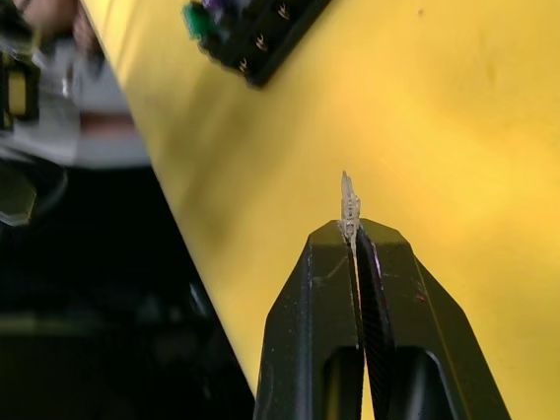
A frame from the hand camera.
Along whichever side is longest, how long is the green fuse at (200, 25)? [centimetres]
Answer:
close to 1.6 cm
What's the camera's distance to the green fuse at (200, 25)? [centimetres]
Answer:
Roughly 18.2 cm from the viewpoint.
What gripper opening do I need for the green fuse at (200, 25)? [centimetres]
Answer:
Best guess: 1.1 cm.
